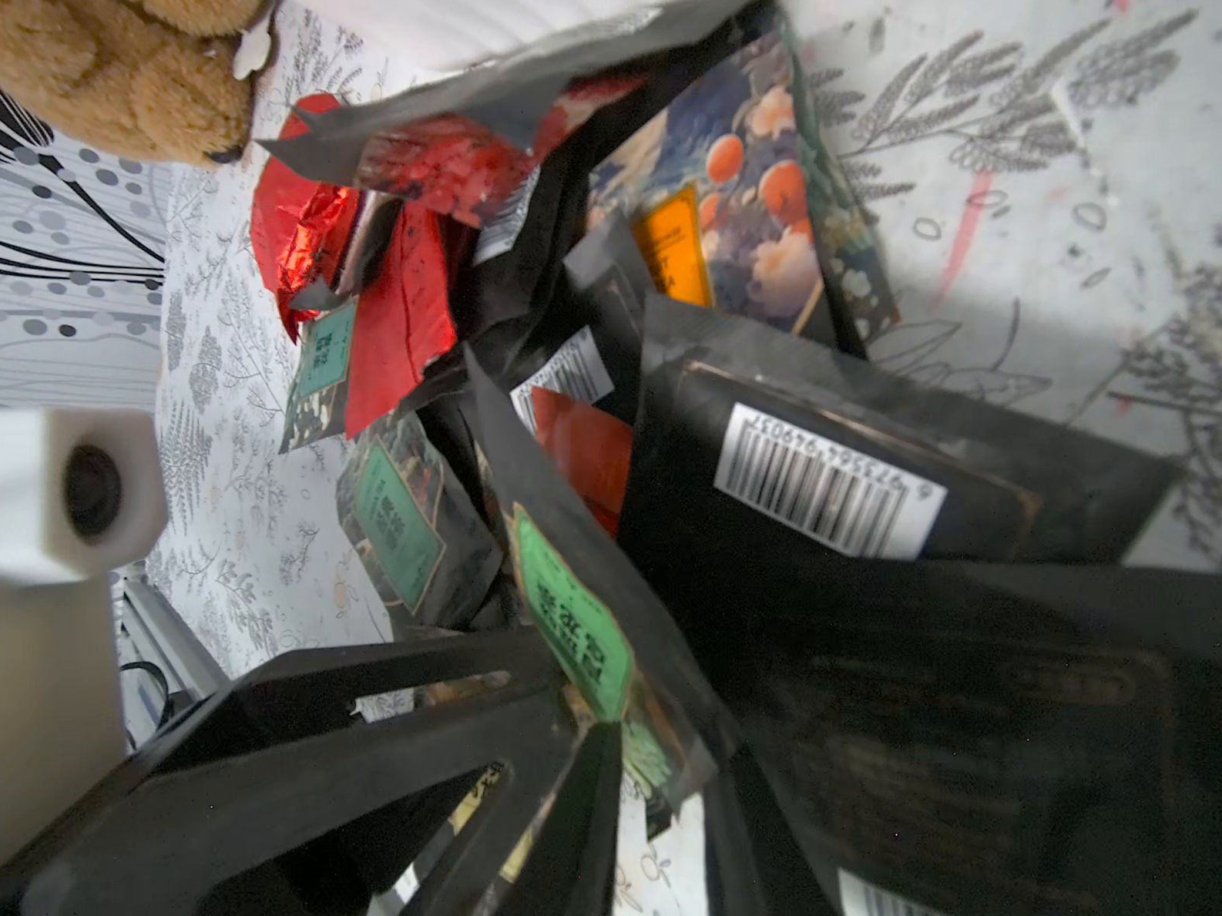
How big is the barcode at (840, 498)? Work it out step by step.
Physical span ≈ 3.8 cm
Edge pixels: (721, 450), (929, 534)
Span in pixels = √((929 - 721)² + (534 - 450)²) = 224 px
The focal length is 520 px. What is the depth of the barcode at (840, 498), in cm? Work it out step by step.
Distance from the camera = focal length · physical span / span in pixels = 520 · 3.8 / 224 = 8.8 cm
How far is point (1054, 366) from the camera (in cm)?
8.9
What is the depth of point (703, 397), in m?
0.101
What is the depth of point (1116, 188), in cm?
8.4
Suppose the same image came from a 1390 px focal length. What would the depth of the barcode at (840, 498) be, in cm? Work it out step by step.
Distance from the camera = focal length · physical span / span in pixels = 1390 · 3.8 / 224 = 23.6 cm
